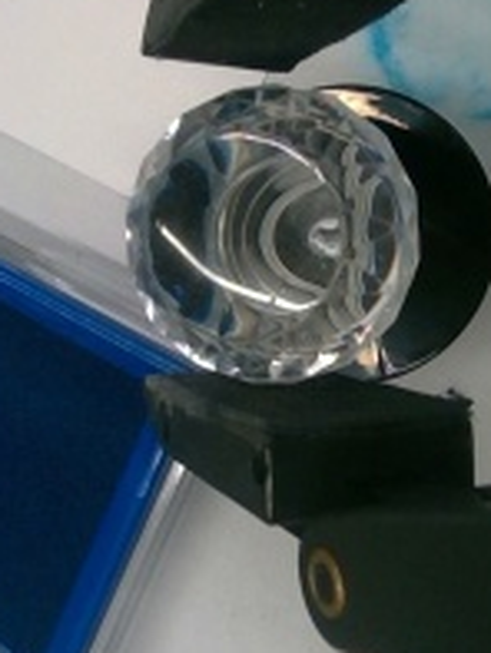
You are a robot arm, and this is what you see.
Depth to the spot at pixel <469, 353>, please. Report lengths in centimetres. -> 14.0 centimeters
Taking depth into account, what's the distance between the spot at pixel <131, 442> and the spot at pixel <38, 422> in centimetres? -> 2.2 centimeters
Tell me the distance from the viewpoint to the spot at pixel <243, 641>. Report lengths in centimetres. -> 15.8 centimeters
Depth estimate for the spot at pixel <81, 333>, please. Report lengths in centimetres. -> 14.8 centimeters
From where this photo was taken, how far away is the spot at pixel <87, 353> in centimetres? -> 14.8 centimeters
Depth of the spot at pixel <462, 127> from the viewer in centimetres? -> 13.7 centimeters
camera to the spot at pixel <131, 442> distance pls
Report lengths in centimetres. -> 14.7 centimeters
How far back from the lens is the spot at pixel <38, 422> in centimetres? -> 15.3 centimeters
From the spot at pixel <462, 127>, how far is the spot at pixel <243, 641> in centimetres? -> 11.5 centimeters
